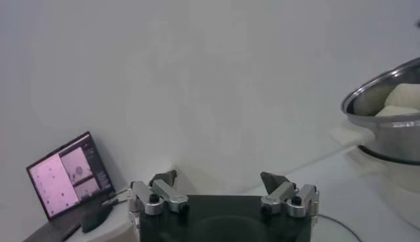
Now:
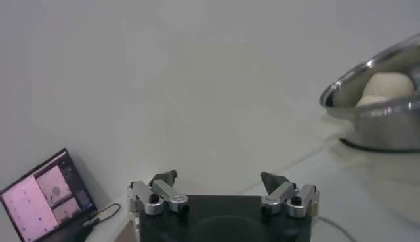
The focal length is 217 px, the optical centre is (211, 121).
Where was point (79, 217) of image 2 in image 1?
[99, 196]
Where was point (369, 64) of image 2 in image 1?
[394, 73]
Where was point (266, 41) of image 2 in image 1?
[290, 41]
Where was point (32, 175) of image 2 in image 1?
[57, 154]
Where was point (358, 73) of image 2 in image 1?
[383, 81]
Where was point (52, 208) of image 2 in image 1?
[74, 185]
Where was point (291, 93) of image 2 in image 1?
[310, 94]
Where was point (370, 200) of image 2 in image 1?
[382, 206]
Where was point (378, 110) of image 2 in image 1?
[400, 121]
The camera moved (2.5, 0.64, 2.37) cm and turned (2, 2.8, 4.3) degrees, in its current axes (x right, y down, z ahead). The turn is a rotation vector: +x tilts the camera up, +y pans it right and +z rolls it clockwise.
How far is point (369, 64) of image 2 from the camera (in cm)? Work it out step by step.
In image 1: (394, 73)
Lens distortion: small
Without the rotation = (394, 73) rotated by (-2, -2.8, -4.3) degrees = (372, 70)
Parallax in y = 70 − 64 = 6 px, too small to triangulate
Depth by eye ≈ 44.3 cm
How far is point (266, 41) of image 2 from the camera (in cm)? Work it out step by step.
In image 1: (290, 41)
Lens distortion: small
Without the rotation = (290, 41) rotated by (-2, -2.8, -4.3) degrees = (272, 46)
Parallax in x = 272 − 266 = 6 px, too small to triangulate
Depth by eye ≈ 65.0 cm
